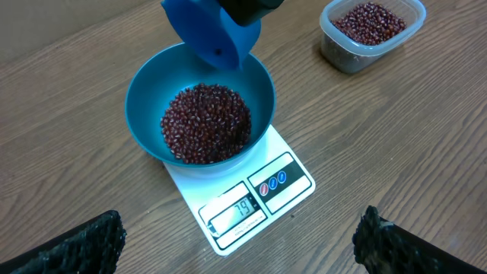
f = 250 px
**Left/right offset of the bowl at <175, 71> with respect to the end effector?
[A] 91 mm right
[B] 91 mm left**
[B]

**Left/right offset of the scale at <240, 192> with respect to the end effector? Answer in millimeters.**
4 mm left

**Left/right offset of the blue scoop at <221, 33> with respect to the end effector? Answer in millimeters.**
20 mm left

**To point directly at the blue scoop at <221, 33>, which way does the arm need to shift in the wrist camera view, upward or downward?
[A] up
[B] down**
[A]

**How far away along the pointing direction is the blue scoop at <221, 33> from the gripper fingertips?
[A] 241 mm
[B] 359 mm
[C] 161 mm
[D] 108 mm**
[C]

